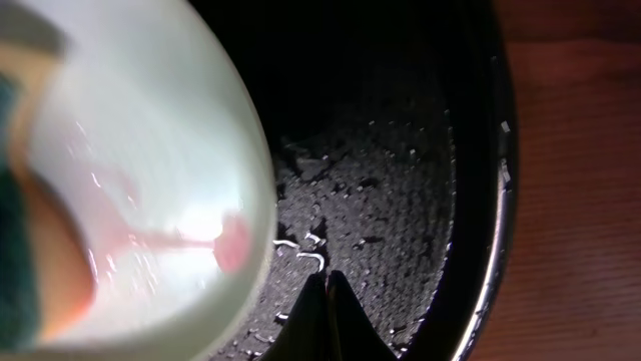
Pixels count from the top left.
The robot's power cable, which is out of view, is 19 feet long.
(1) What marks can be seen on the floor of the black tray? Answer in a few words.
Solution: shiny droplets and wet streaks
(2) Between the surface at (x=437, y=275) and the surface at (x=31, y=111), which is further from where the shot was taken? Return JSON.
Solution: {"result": "surface at (x=437, y=275)"}
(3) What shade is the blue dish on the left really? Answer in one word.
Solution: White
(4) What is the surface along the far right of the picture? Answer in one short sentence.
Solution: It is a reddish-brown wooden surface.
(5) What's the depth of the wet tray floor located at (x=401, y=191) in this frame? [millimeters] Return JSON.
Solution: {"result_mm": 140}
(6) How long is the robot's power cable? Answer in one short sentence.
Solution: The power cable is 19 feet long.
